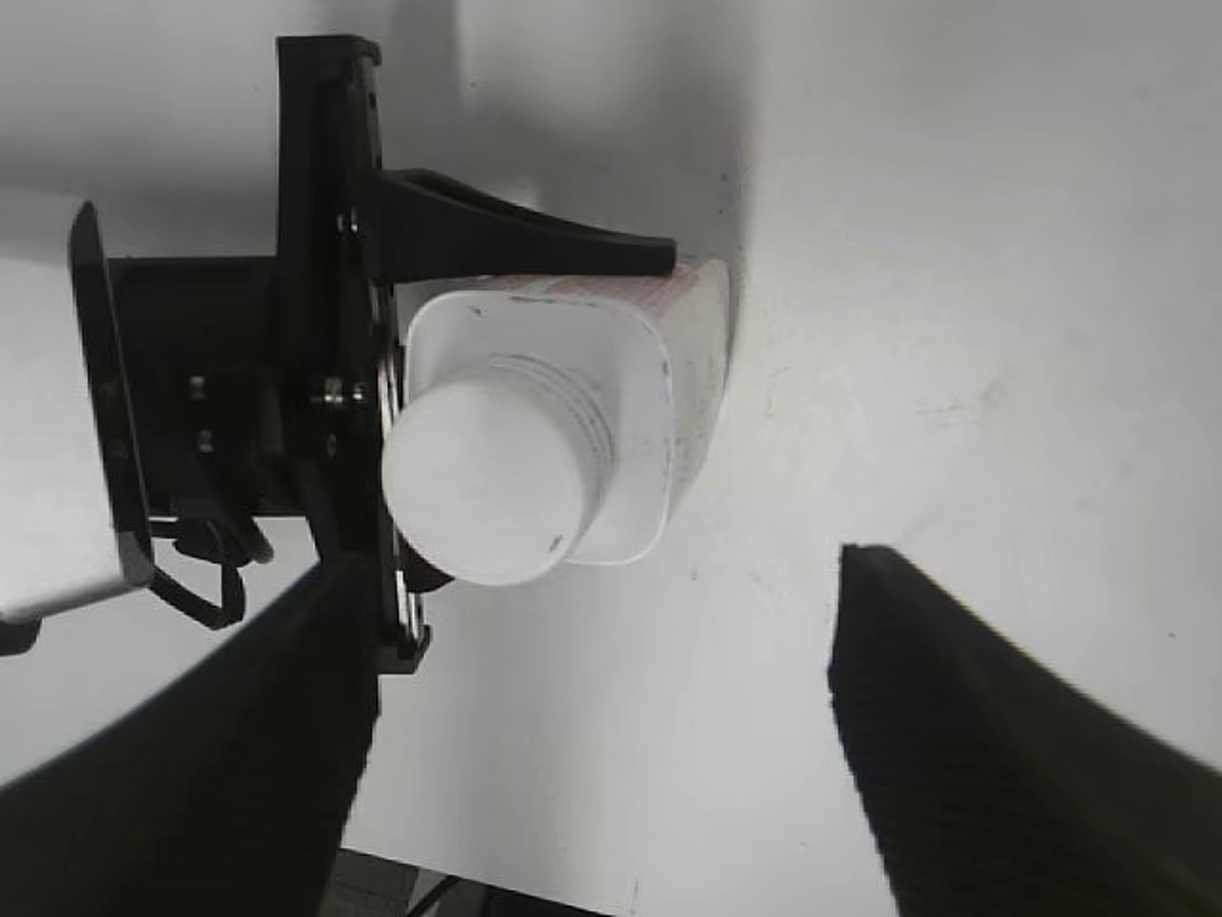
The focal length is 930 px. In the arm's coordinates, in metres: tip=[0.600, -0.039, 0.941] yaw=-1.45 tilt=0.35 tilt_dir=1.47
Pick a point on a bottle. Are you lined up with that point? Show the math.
Bottle: at (548, 438)
Spot straight below the gripper: (786, 329)
Offset right in the image ≈ -0.024 m
Offset up in the image ≈ 0.008 m (measured in the arm's xy plane; from this camera angle, the point appears below the landing spot)
Image right, in the arm's axes = (cos(yaw), sin(yaw)) = (cos(-1.45), sin(-1.45)) = (0.121, -0.993)
Image up, in the arm's axes = (-sin(yaw), cos(yaw)) = (0.993, 0.121)
Move = offset right * image right + offset up * image up = -0.024 * (0.121, -0.993) + 0.008 * (0.993, 0.121) = (0.005, 0.025) m
Target = tip + move = (0.600, -0.039) + (0.005, 0.025) = (0.605, -0.014) m
Length of the move = sqrt(0.005^2 + 0.025^2) = 0.025 m
Lined up (within 0.02 m)? 0.025 >= 0.02, so no
